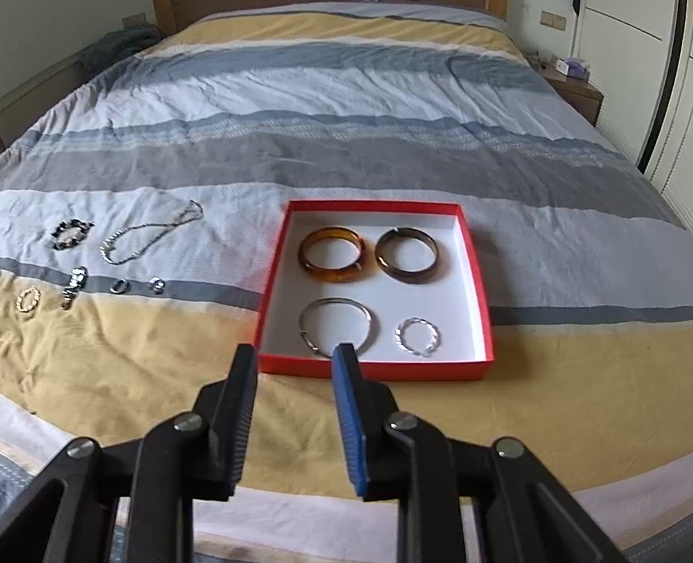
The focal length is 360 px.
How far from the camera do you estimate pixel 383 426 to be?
8.1 cm

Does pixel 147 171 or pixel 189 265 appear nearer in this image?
pixel 189 265

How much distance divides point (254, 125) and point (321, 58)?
0.494m

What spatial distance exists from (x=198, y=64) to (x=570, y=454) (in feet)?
4.330

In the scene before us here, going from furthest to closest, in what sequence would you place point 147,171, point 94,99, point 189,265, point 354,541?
point 94,99 → point 147,171 → point 189,265 → point 354,541

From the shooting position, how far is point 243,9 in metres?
1.360

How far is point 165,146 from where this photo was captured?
57.3cm

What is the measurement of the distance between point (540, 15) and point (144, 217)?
2.094 meters

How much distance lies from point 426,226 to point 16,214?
690 mm

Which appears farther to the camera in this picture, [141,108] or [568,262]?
[141,108]

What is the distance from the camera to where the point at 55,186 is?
19.64 inches

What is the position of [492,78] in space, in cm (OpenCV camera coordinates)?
(45.8, -58.6, 88.4)

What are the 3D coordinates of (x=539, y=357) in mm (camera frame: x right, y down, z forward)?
(192, 75, 314)

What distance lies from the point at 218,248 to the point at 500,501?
1.278 feet

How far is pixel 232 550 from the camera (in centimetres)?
19.6

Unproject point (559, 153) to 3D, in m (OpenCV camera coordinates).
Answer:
(0.422, -0.234, 0.579)

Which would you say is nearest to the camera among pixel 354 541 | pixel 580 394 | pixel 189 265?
pixel 354 541

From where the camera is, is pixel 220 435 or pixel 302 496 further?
pixel 302 496

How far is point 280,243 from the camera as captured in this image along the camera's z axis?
37.2 cm

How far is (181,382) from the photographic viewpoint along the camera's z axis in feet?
0.934

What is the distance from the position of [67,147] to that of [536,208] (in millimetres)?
947

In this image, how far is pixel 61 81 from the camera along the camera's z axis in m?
1.206

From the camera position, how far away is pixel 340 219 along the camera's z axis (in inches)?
16.65
